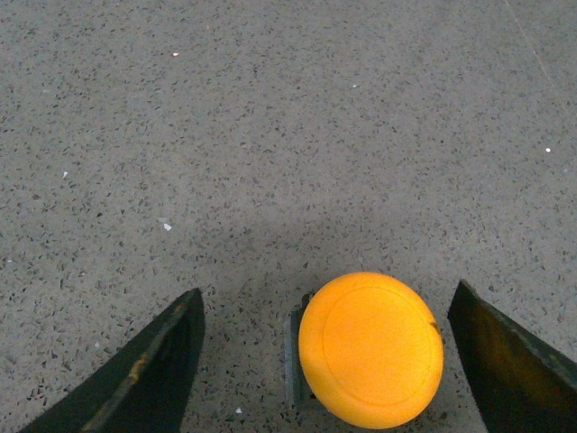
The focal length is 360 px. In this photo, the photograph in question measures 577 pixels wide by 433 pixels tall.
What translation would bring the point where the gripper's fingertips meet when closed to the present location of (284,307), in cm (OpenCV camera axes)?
(-1.1, 1.7, 5.9)

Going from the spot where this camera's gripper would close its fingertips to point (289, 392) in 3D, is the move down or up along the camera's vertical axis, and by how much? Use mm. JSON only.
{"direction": "down", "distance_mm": 48}

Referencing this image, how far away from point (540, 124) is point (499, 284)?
128 millimetres

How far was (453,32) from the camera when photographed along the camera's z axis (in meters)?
0.270

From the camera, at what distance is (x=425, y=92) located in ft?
0.768

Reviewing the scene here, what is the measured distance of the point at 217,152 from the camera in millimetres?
194

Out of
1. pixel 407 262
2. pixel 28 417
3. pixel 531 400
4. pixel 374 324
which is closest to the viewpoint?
pixel 531 400

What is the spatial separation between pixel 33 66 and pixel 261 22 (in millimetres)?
142

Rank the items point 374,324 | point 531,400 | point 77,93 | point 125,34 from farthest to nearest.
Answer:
point 125,34 → point 77,93 → point 374,324 → point 531,400

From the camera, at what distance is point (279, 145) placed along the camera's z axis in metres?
0.201

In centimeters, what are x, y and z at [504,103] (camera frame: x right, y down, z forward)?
(14.6, -8.0, 24.1)

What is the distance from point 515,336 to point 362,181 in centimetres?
12.6

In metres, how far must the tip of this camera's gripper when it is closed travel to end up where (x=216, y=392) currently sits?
0.072

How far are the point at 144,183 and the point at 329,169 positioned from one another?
9.7 cm

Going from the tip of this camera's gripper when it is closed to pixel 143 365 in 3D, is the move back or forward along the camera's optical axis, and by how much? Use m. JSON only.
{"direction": "back", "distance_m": 0.032}

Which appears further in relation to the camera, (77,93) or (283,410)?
(77,93)

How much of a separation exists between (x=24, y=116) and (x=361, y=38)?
8.46 inches

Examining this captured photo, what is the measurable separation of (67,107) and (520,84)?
0.293m

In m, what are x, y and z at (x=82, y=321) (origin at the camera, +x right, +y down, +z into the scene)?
(-0.085, 0.041, 0.148)

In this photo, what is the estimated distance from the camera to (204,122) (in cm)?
20.2

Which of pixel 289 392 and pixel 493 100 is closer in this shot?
pixel 289 392

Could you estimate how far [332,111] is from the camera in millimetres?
218

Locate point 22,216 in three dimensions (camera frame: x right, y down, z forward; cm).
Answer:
(-12.1, -0.3, 16.3)

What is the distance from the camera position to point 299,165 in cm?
19.7

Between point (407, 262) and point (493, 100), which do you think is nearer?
point (407, 262)

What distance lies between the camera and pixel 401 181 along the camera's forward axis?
19.9 cm

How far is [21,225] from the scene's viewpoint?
160 millimetres
